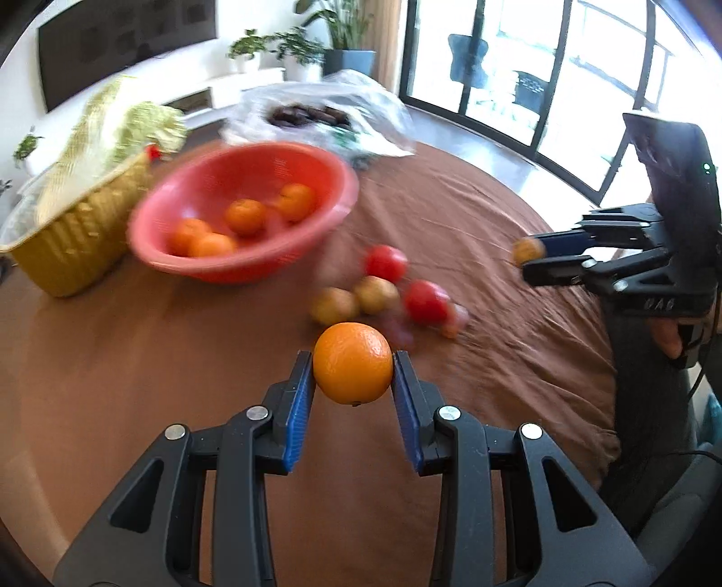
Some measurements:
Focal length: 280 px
- distance between the table @ (136, 361) and the spot at pixel (529, 143) (meters): 2.516
- distance between the spot at pixel (479, 252) and the spot at pixel (244, 248) (meters): 0.222
- distance between the spot at pixel (241, 236) and the spot at pixel (330, 449) (meters): 0.198
- distance between the spot at pixel (326, 303) and the spot at pixel (297, 393) (meters): 0.098
- the table @ (136, 361) range from camera (meters): 0.159
- farther-by the spot at pixel (479, 252) vs the spot at pixel (330, 449) (meters): 0.111
- the spot at pixel (326, 303) depth estimate (meters): 0.181
